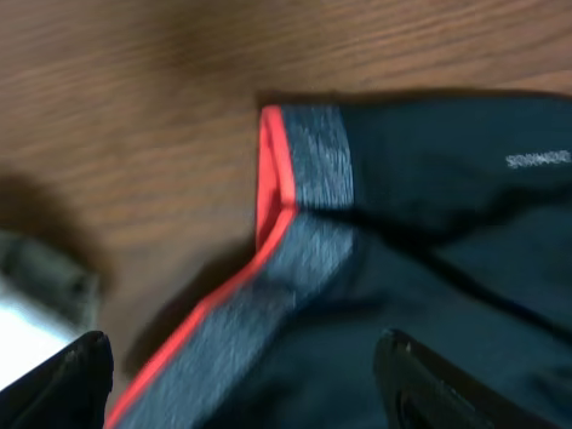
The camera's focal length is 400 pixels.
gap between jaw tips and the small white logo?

Around 26.0cm to the small white logo.

